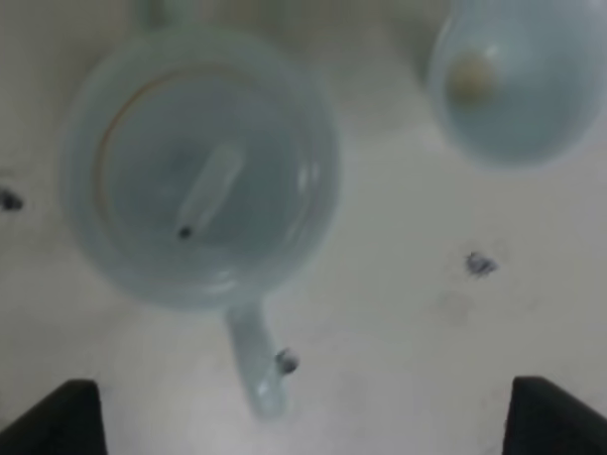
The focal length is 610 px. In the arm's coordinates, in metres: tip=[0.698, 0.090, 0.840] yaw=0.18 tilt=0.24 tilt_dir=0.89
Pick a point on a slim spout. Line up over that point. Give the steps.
Slim spout: pixel (258, 368)
Where the gripper would land: (257, 264)
Error right in the image ~ -0.008 m
Error up in the image ~ -0.009 m
Image right, in the arm's axes = (cos(yaw), sin(yaw)) = (cos(0.18), sin(0.18)) = (0.984, 0.179)
Image up, in the arm's axes = (-sin(yaw), cos(yaw)) = (-0.179, 0.984)
Move = error right * image right + error up * image up = -0.008 * (0.984, 0.179) + (-0.009) * (-0.179, 0.984) = (-0.006, -0.010) m
Target = tip + move = (0.698, 0.090) + (-0.006, -0.010) = (0.692, 0.080) m
Length of the move = sqrt((-0.006)**2 + (-0.010)**2) = 0.012 m
Lined up before the move (within 0.02 m)? 0.012 < 0.02, so yes
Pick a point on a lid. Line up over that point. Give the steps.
Lid: pixel (207, 182)
Where the gripper would land: (257, 264)
Error right in the image ~ -0.020 m
Error up in the image ~ 0.041 m
Image right, in the arm's axes = (cos(yaw), sin(yaw)) = (cos(0.18), sin(0.18)) = (0.984, 0.179)
Image up, in the arm's axes = (-sin(yaw), cos(yaw)) = (-0.179, 0.984)
Move = error right * image right + error up * image up = -0.020 * (0.984, 0.179) + 0.041 * (-0.179, 0.984) = (-0.027, 0.037) m
Target = tip + move = (0.698, 0.090) + (-0.027, 0.037) = (0.671, 0.127) m
Length of the move = sqrt((-0.027)**2 + 0.037**2) = 0.046 m
Lined up before the move (within 0.02 m)? 0.046 >= 0.02, so no
